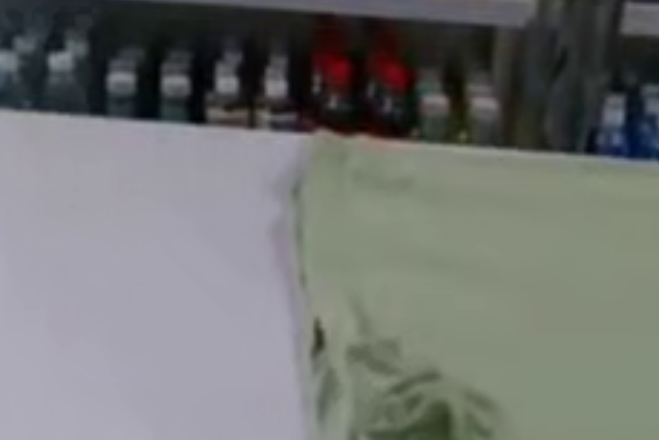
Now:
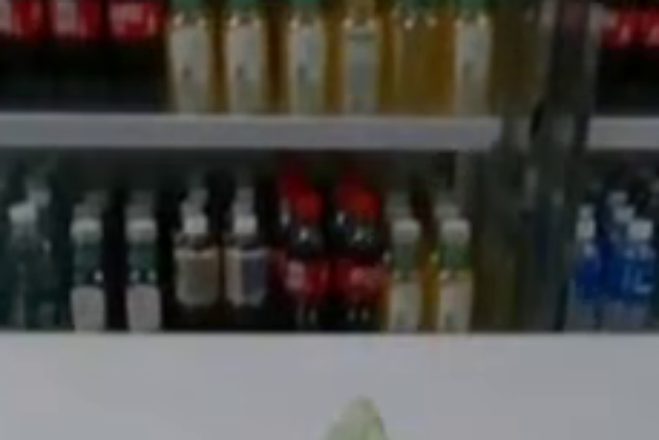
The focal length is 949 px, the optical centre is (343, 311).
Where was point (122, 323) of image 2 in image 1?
hidden
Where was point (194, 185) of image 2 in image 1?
[229, 47]
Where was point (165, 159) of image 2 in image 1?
[203, 21]
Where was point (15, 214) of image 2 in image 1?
[53, 61]
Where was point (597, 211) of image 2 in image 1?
[628, 101]
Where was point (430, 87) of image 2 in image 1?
out of view
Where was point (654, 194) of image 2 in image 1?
out of view
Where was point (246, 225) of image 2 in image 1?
[277, 89]
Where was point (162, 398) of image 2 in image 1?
[160, 168]
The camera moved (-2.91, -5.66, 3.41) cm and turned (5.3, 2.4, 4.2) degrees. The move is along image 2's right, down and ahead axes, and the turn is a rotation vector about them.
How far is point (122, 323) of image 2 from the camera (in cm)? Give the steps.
In image 1: hidden, so can't triangulate
Depth ≈ 128.0 cm
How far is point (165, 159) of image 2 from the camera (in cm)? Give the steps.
In image 1: (203, 21)
Lens distortion: small
Corrected for the turn = (203, 21) rotated by (-5.3, -2.4, -4.2) degrees = (148, 125)
Shift in y = 125 − 159 = -34 px
Pixels from centre = 125 − 311 = -186 px
Depth = (focal length × move down − pixels from centre × move ahead) / shift = (949 × (-5.66) − (-186) × 3.41) / (-34) = (-5371.34 − (-634.26)) / (-34) = -4737.08 / (-34) = 139.3 cm
